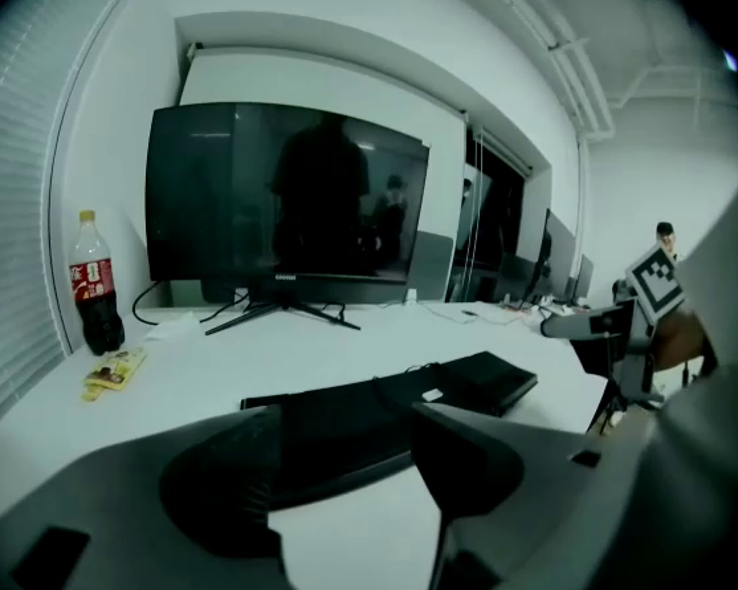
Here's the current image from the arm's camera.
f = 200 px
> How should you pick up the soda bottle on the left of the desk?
Grip it gently around the body and keep it upright, without squeezing hard enough to crush the plastic.
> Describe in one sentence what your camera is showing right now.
My gripper is over a white desk holding a long black object, with a switched-off monitor, a bottle of dark soda and a small yellow packet behind it, and a person in the background on the right.
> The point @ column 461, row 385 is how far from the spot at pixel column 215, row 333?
about 44.7 centimetres
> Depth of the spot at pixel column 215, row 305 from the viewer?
about 45.1 centimetres
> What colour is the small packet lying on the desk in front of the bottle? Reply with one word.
Yellow
